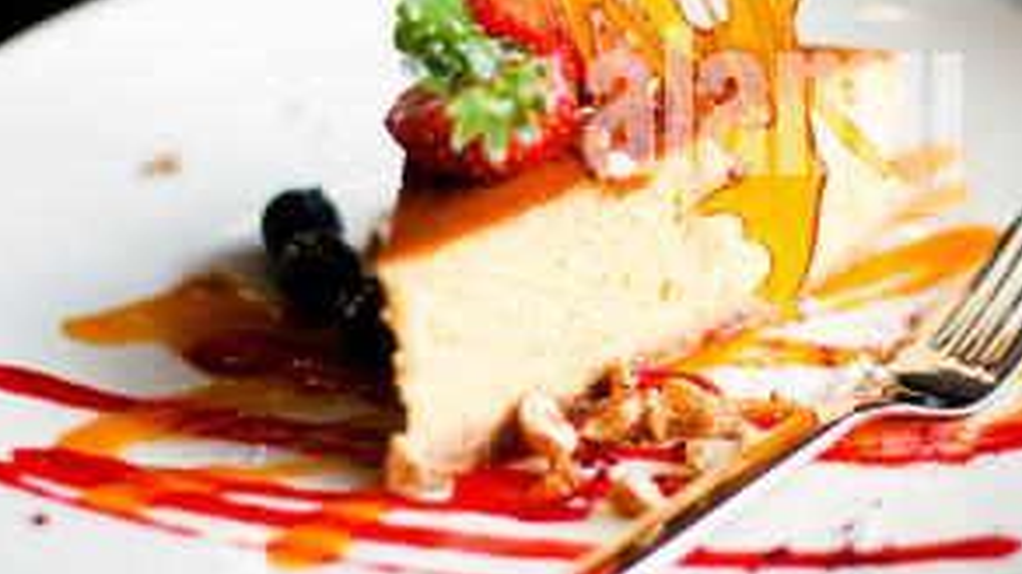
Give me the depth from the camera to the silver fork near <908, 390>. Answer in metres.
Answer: Roughly 0.460 metres from the viewpoint.
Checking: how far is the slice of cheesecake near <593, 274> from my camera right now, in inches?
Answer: I'd estimate 18.9 inches.
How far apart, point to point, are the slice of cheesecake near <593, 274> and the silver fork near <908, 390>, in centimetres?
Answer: Approximately 6.2 centimetres.
